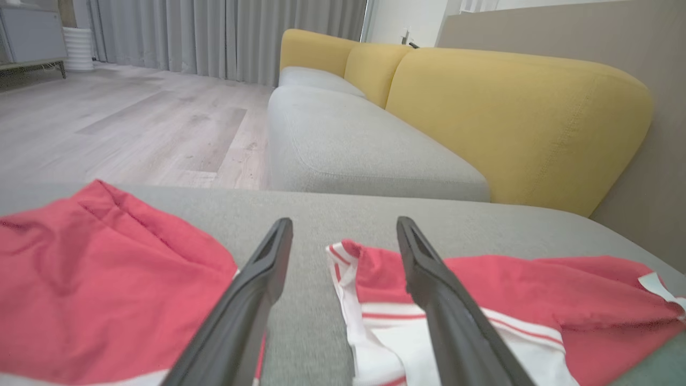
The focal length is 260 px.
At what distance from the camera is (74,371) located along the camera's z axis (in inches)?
4.97

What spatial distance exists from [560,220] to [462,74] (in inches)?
26.36

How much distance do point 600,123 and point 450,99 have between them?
19.34 inches

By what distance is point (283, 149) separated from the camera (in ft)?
2.39

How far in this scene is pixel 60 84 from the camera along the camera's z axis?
70.86 inches

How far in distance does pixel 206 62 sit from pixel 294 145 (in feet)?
10.28

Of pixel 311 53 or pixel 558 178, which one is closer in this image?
pixel 558 178

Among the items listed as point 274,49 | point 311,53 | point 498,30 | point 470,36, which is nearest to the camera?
point 498,30

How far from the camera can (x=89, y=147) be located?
3.644 ft

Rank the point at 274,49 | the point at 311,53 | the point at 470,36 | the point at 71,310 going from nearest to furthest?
the point at 71,310
the point at 470,36
the point at 311,53
the point at 274,49

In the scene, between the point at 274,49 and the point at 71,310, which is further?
the point at 274,49

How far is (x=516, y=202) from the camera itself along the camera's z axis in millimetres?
701

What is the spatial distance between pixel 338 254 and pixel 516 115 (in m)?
0.74

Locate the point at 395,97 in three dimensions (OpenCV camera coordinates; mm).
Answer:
(296, -599, 1453)

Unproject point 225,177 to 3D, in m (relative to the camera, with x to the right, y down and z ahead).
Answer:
(-0.502, -0.119, 1.115)

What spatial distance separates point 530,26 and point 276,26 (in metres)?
2.80

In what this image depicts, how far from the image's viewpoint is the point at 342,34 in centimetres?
313.1

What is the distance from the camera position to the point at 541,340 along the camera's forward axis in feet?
0.62

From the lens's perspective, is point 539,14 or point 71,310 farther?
point 539,14

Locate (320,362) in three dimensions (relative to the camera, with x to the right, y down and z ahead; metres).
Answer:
(-0.015, 0.104, 0.171)

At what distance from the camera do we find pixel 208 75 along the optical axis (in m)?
3.06

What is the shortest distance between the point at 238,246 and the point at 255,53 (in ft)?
11.42

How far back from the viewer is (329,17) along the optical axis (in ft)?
9.88
